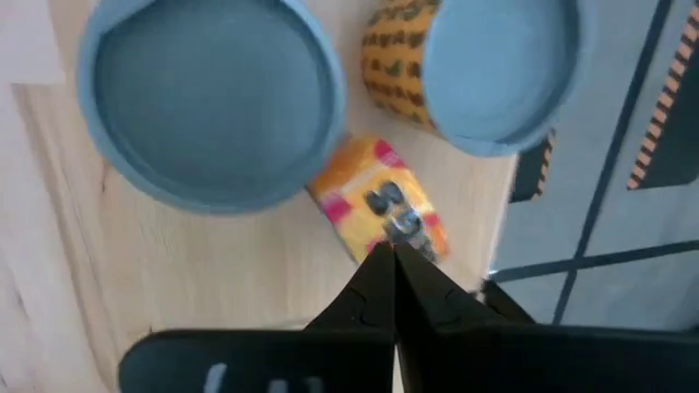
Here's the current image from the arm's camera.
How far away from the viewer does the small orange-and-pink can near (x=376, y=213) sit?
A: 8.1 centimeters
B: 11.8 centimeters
B
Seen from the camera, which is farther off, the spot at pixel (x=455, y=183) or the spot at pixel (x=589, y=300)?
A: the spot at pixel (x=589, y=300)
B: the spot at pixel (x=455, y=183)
A
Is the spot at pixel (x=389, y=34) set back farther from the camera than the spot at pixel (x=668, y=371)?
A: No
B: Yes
B
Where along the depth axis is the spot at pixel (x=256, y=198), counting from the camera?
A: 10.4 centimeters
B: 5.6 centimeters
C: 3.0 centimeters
A
